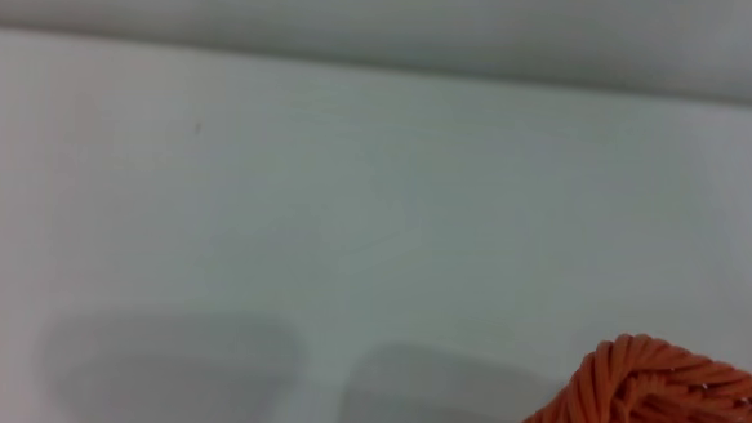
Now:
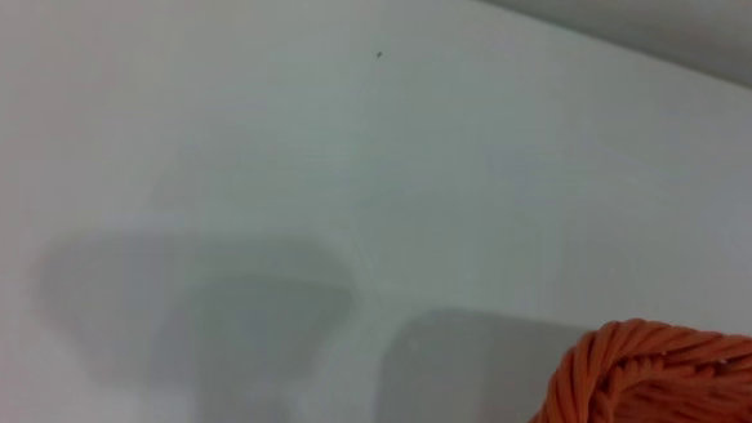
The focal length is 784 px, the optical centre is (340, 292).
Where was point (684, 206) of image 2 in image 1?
[483, 209]
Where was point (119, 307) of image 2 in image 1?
out of view
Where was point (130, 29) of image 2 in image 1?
out of view
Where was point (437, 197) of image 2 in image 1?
[261, 246]
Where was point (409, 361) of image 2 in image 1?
[253, 390]
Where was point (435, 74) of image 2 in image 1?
[246, 139]
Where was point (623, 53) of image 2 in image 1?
[414, 87]
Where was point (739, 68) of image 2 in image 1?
[528, 75]
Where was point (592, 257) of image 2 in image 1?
[405, 268]
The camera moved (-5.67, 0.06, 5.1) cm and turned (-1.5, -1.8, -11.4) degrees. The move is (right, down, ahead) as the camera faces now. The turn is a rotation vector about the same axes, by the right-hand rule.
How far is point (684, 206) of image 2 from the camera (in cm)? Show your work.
Same point in image 1: (483, 209)
Lens distortion: small
Without the rotation = (483, 209) rotated by (1.5, 1.8, 11.4) degrees = (525, 220)
Shift in x = 525 - 684 = -159 px
Pixels from centre = 525 - 340 = 185 px
Depth = (focal length × move right - pixels from centre × move ahead) / shift = (784 × (-5.67) - 185 × 5.1) / (-159) = (-4445.28 - 943.5) / (-159) = -5388.78 / (-159) = 33.9 cm
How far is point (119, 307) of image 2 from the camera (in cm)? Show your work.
Same point in image 1: out of view, so can't triangulate
Depth ≈ 25.0 cm
